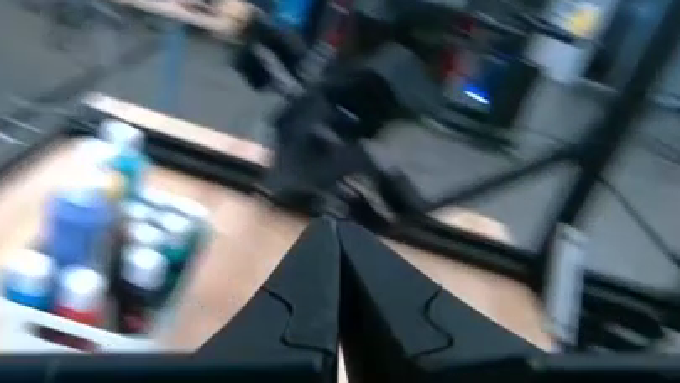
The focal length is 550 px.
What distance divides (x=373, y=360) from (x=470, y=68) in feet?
14.41

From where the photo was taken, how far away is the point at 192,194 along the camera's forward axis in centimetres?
76.1

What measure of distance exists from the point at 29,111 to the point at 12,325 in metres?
2.63

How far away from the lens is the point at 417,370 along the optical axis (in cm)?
5.9

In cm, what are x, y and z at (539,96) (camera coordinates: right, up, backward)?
(156.0, 75.4, -440.3)

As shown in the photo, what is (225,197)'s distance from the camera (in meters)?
0.79

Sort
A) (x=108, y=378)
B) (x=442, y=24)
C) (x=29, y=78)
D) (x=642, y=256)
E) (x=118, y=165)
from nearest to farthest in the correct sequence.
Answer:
(x=108, y=378) < (x=442, y=24) < (x=118, y=165) < (x=29, y=78) < (x=642, y=256)

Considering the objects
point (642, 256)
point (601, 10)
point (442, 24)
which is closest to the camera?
point (442, 24)

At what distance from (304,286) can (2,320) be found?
16.58 inches

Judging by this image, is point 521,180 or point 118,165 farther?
point 521,180

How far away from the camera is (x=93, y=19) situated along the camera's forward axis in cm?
384.4

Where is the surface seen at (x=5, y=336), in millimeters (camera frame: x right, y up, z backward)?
(-263, -115, -410)

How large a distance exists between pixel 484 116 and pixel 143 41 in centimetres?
267.0

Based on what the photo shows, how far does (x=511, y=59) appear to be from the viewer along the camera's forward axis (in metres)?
4.13

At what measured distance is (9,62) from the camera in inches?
118.95

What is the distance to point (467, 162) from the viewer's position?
3.76 metres

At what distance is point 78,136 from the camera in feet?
2.58

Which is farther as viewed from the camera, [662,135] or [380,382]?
[662,135]

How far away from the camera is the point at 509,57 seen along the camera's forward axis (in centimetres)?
412.5

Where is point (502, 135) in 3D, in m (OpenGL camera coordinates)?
(1.224, 0.434, -4.245)

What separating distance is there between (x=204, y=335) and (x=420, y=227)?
0.42 meters

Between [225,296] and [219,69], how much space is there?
3476mm

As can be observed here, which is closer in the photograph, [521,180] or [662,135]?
[521,180]
